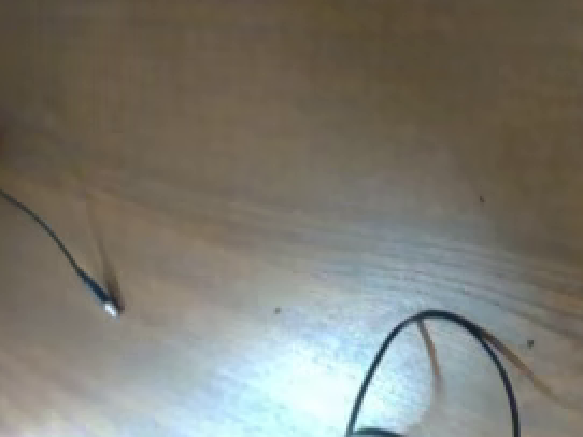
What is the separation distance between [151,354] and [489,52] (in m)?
0.39

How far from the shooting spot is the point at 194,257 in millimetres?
530

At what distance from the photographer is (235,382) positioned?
1.705 ft

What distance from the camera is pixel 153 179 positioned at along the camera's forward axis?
553 millimetres

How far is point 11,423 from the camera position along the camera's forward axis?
0.82m

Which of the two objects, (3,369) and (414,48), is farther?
(3,369)

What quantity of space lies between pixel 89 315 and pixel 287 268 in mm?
269

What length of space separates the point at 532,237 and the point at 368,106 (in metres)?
0.12

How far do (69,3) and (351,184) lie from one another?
318mm

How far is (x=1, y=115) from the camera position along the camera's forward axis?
71.7 centimetres

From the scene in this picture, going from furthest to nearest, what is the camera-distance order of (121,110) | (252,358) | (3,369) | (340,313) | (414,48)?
1. (3,369)
2. (121,110)
3. (252,358)
4. (340,313)
5. (414,48)

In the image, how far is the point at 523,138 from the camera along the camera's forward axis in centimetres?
32.4

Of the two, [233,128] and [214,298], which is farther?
[214,298]

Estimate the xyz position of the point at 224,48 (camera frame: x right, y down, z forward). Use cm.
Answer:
(-4.0, -11.0, 47.1)

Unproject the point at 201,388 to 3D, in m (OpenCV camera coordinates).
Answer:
(-0.066, 0.130, 0.553)

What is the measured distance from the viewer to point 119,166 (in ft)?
1.92

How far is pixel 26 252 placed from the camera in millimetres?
724

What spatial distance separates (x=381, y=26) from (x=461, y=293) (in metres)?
0.15

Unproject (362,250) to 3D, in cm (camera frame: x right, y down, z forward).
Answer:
(4.3, 1.9, 41.0)

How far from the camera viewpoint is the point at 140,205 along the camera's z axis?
0.57 metres

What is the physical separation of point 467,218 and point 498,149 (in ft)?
0.13

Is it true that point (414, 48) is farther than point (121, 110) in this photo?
No

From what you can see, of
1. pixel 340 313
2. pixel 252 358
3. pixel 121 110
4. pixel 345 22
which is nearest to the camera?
pixel 345 22
